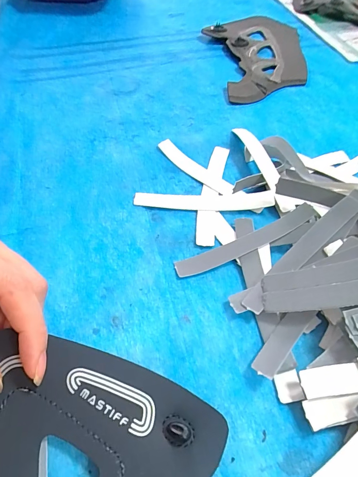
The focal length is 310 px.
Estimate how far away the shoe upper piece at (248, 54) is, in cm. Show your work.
Endpoints: (226, 89), (306, 61)
Actual span ≈ 9.2 cm
Apparent span = √((306 − 226)² + (89 − 61)²) = 85 px
Distance from the camera = focal length × actual span / apparent span = 310 × 9.2 / 85 = 33.6 cm
